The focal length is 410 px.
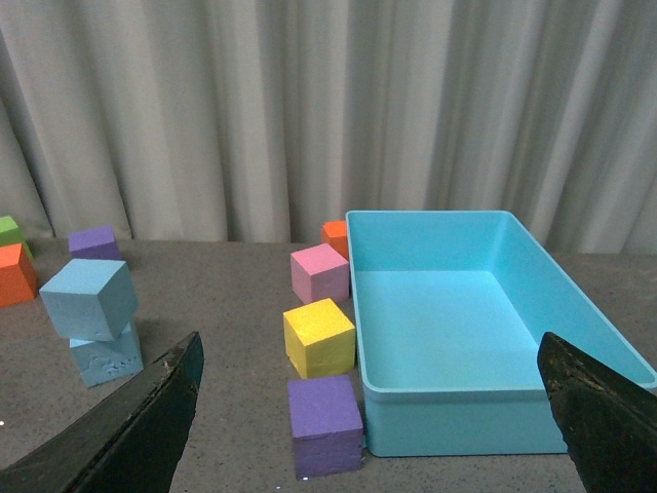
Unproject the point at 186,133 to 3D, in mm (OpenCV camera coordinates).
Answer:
(-220, -183, 629)

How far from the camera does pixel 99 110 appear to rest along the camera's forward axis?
0.632 meters

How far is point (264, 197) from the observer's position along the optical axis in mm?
690

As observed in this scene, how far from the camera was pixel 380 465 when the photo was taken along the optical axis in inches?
14.38

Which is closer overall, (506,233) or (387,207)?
(506,233)

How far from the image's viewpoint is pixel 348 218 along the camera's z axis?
591 millimetres

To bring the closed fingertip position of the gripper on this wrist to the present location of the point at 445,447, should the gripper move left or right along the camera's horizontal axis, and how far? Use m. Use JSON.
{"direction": "right", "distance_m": 0.095}

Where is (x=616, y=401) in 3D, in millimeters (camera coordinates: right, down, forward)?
(53, 28, 75)

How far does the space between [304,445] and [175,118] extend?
19.78 inches

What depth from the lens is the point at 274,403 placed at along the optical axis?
42.4 centimetres

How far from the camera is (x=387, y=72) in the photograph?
631mm

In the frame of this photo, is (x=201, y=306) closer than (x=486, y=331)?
No

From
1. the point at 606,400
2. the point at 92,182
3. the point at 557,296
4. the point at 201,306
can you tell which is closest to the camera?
the point at 606,400

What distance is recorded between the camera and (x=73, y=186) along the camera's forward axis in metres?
0.667

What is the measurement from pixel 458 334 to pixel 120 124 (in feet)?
1.966

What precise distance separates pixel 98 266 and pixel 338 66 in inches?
16.61

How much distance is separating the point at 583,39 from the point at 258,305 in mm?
591

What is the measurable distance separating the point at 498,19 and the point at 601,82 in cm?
18.2

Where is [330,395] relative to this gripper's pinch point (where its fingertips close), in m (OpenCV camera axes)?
(-0.007, 0.105, 0.259)

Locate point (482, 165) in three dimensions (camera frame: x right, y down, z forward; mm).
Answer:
(257, -143, 681)

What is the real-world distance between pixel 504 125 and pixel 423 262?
24.6 cm

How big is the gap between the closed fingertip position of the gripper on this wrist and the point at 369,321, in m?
0.441

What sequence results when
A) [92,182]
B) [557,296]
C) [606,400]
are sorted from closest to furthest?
[606,400] → [557,296] → [92,182]

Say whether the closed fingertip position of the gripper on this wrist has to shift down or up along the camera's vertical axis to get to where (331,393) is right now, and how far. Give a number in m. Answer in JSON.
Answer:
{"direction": "down", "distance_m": 0.104}

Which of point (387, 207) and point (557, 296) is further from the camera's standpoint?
point (387, 207)

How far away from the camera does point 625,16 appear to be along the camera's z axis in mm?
567

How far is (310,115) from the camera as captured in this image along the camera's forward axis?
0.657 m
